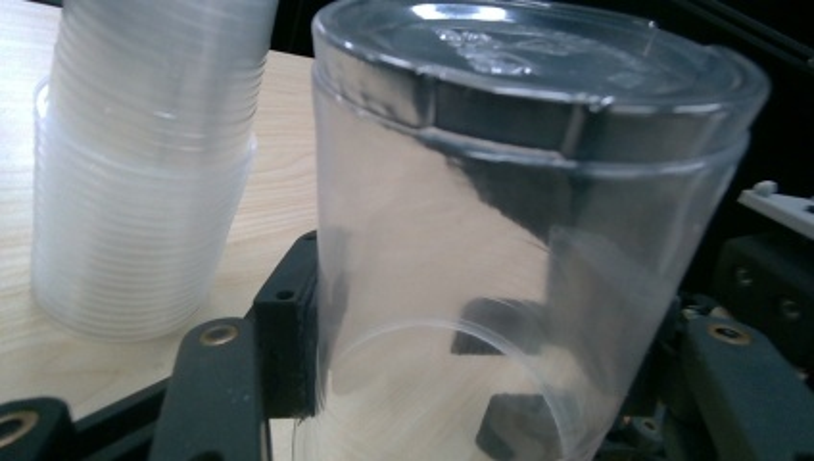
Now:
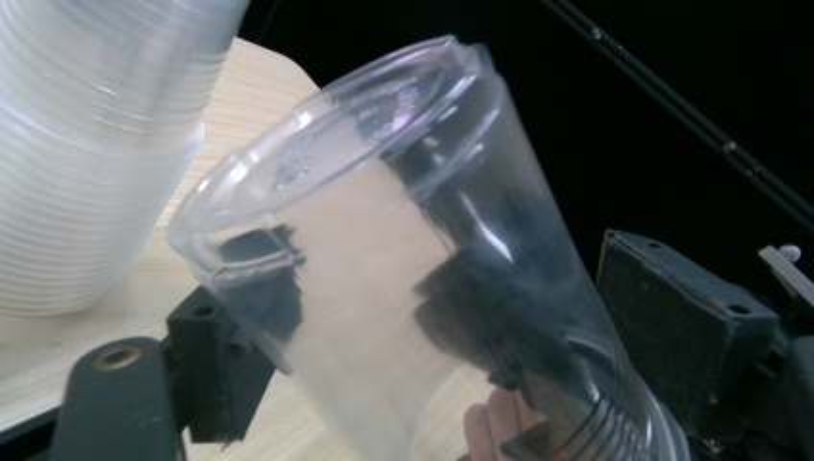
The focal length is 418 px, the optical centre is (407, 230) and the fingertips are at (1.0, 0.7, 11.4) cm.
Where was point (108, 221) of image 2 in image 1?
[184, 243]
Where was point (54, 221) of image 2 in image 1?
[137, 250]
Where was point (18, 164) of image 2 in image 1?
[99, 201]
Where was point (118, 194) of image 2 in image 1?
[189, 216]
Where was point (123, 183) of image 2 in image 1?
[192, 204]
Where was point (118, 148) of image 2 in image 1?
[181, 170]
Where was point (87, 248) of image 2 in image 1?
[170, 272]
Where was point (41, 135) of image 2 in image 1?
[113, 170]
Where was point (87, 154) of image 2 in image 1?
[155, 181]
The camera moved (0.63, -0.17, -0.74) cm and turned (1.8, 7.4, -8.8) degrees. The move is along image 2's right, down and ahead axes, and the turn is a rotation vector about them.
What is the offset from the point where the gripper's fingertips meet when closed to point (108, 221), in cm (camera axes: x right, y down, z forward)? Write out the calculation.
Match in image 1: (184, 243)
Lens distortion: small
Without the rotation = (184, 243) rotated by (-1.8, -7.4, 8.8) degrees = (109, 216)
Parallax in y = 216 - 221 = -5 px, too small to triangulate
Depth by eye: about 16.4 cm
Right of the camera: about -11.9 cm
Down from the camera: about -0.4 cm
Offset = (right, down, depth) - fingertips = (-11.9, -0.4, 16.4) - (1.0, 0.7, 11.4) = (-12.9, -1.1, 5.0) cm
Is that point where the fingertips would close? no
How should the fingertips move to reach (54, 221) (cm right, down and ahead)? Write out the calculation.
Match in image 1: (137, 250)
Lens distortion: small
Without the rotation = (137, 250) rotated by (-1.8, -7.4, 8.8) degrees = (52, 216)
Parallax in y = 216 - 221 = -5 px, too small to triangulate
Depth by eye: about 15.1 cm
Right of the camera: about -12.9 cm
Down from the camera: about -0.3 cm
Offset = (right, down, depth) - fingertips = (-12.9, -0.3, 15.1) - (1.0, 0.7, 11.4) = (-13.9, -1.0, 3.7) cm
Is that point where the fingertips would close? no
